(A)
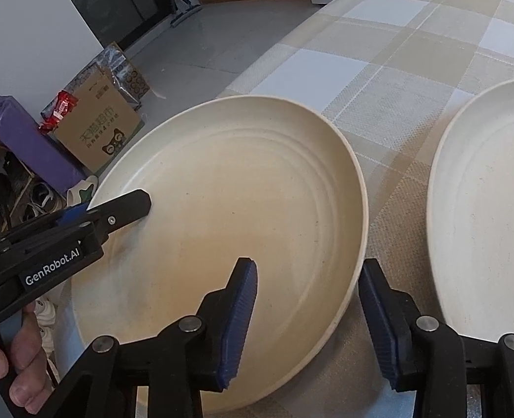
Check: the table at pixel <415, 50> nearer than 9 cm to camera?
no
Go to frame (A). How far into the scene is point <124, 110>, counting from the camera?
About 110.4 cm.
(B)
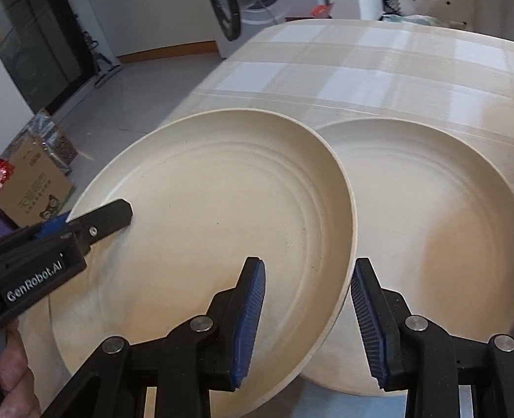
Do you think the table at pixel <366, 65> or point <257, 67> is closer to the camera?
The table at pixel <366, 65> is in front.
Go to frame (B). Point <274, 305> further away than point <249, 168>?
no
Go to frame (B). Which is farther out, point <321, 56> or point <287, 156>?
It would be point <321, 56>.
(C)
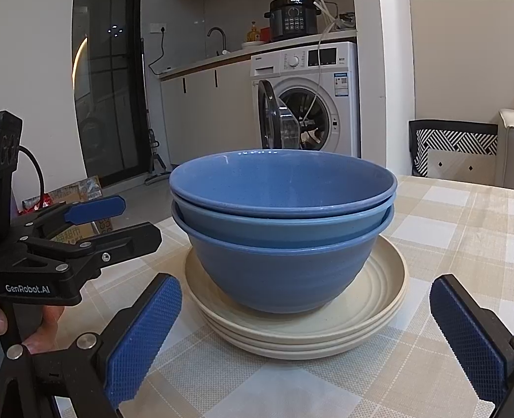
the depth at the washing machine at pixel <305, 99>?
138.2 cm from the camera.
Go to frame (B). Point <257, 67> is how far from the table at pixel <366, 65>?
Somewhere around 15.3 cm.
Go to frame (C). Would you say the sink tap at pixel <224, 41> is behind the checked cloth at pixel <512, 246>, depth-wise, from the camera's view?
yes
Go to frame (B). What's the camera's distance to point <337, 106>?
I'd say 29.5 cm.
